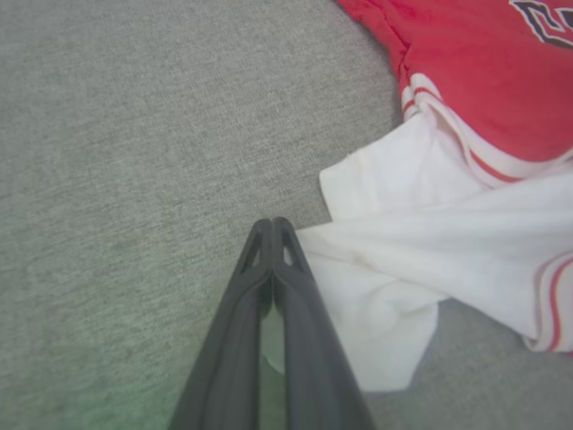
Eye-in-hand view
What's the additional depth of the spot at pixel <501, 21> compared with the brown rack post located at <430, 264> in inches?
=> The camera can't see the brown rack post from here.
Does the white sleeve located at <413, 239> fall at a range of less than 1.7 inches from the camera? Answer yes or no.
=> no
